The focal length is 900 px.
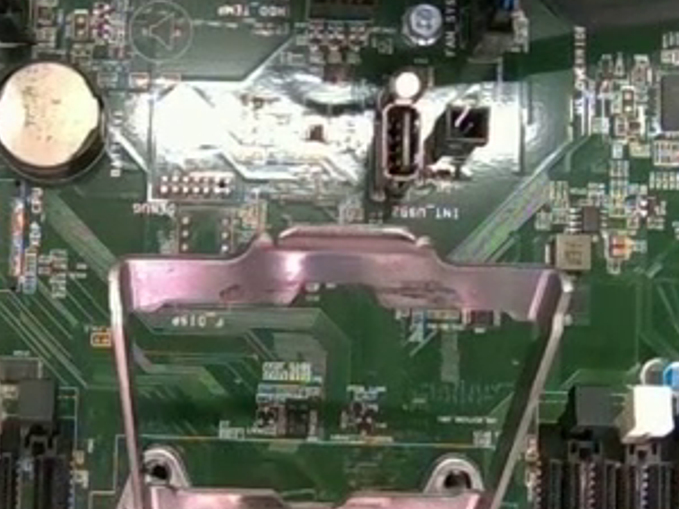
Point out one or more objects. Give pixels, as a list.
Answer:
- load plate [308,281]

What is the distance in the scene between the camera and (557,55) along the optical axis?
18.5 centimetres

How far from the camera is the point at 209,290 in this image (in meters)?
0.12

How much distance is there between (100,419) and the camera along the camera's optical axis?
162 millimetres

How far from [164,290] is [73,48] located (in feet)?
0.25

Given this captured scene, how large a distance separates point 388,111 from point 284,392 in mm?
54

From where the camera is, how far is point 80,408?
0.532 ft

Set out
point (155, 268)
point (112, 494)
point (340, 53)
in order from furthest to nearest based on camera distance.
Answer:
point (340, 53) → point (112, 494) → point (155, 268)

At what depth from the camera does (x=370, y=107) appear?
0.18m

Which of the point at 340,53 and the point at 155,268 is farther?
the point at 340,53

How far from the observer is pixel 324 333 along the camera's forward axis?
170 mm

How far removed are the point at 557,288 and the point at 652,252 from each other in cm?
6.7

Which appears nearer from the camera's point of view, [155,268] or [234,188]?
[155,268]

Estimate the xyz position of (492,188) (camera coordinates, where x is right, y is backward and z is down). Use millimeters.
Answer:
(29, -179, -12)

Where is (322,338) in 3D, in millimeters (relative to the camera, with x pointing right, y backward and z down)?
(-3, -170, 16)

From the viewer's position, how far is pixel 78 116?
16.6 centimetres

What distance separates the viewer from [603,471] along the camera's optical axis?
0.17 metres

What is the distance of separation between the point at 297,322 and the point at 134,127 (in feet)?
0.16
